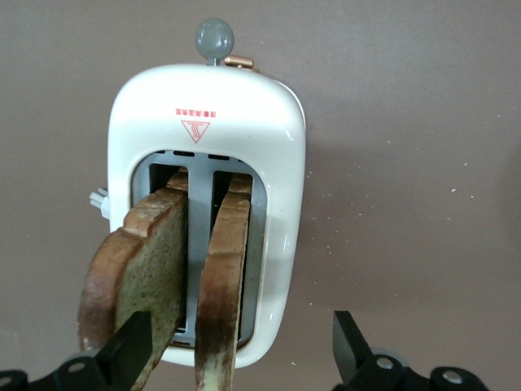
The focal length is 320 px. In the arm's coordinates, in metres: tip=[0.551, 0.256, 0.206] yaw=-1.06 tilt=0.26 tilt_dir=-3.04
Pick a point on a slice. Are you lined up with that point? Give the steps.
Slice: at (224, 285)
Where the gripper would land: (243, 318)
Offset right in the image ≈ -0.006 m
Offset up in the image ≈ 0.028 m
Image right, in the arm's axes = (cos(yaw), sin(yaw)) = (cos(-1.06), sin(-1.06)) = (0.489, -0.872)
Image up, in the arm's axes = (-sin(yaw), cos(yaw)) = (0.872, 0.489)
Move = offset right * image right + offset up * image up = -0.006 * (0.489, -0.872) + 0.028 * (0.872, 0.489) = (0.021, 0.019) m
New position = tip + move = (0.551, 0.256) + (0.021, 0.019) = (0.572, 0.275) m
Length of the move = sqrt(0.021^2 + 0.019^2) = 0.028 m
Lined up (within 0.02 m)? 0.028 >= 0.02, so no
